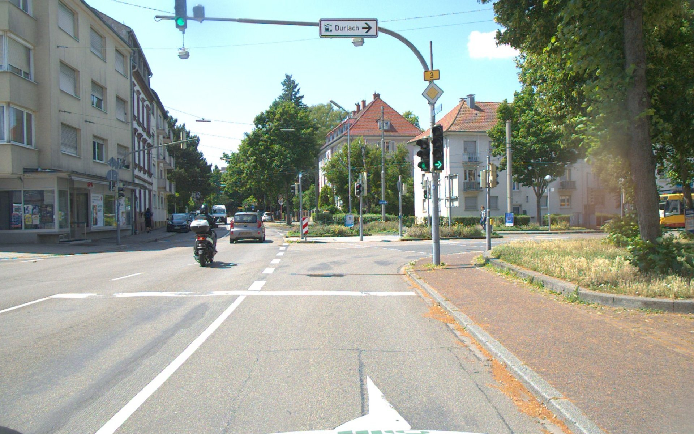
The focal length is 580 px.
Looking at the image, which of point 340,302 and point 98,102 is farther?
point 98,102

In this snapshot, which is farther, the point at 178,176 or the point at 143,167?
the point at 178,176

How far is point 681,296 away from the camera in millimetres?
7815

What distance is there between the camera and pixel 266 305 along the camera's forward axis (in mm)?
9372

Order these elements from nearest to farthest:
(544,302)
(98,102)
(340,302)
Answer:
(544,302)
(340,302)
(98,102)

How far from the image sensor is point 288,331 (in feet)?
24.2

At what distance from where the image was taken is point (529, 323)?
7372 mm

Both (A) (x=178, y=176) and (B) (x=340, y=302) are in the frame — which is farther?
(A) (x=178, y=176)

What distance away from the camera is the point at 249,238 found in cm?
2791

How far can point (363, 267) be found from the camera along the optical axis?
50.1ft

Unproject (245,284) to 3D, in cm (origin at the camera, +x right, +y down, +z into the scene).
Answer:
(-218, 137, 1185)

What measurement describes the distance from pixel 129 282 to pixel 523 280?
8.22 metres

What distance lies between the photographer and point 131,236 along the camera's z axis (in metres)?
38.3

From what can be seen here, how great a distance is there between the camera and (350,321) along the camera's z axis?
8.03 m

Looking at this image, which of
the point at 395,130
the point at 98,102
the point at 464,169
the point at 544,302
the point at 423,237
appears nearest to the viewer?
the point at 544,302

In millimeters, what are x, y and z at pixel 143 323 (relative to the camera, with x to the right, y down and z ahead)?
(-2895, 1442, 8067)

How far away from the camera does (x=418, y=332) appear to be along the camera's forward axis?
733 cm

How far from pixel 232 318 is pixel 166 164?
195 ft

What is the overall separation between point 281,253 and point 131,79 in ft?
84.3

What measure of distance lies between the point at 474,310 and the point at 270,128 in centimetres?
5693

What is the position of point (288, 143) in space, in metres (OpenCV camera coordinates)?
(-7.14, -7.47, 64.94)

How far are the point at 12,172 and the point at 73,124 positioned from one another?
5.77 m

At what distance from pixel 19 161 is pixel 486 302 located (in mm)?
23935
